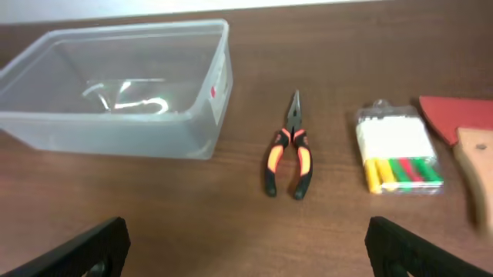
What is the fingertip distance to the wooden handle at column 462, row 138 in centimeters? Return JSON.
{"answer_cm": 31.1}
